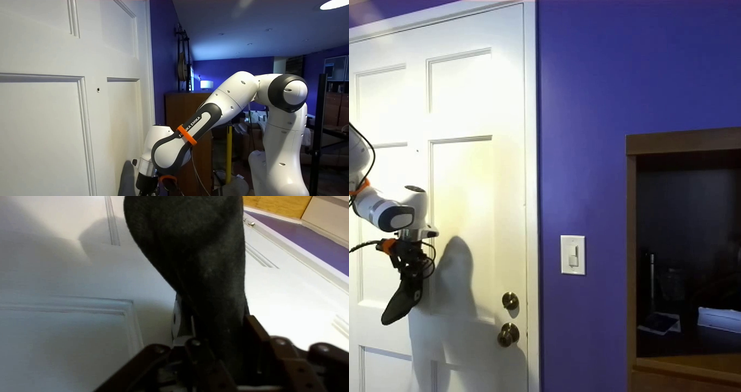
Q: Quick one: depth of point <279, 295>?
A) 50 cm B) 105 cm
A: A)
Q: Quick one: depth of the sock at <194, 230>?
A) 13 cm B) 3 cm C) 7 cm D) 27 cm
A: A)
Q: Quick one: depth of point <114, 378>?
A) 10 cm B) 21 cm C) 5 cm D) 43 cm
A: A)
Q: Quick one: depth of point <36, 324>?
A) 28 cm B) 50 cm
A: A)
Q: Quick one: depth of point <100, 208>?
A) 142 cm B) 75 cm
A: B)
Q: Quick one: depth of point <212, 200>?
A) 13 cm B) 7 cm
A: A)
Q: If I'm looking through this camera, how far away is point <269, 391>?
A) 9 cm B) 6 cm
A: A)
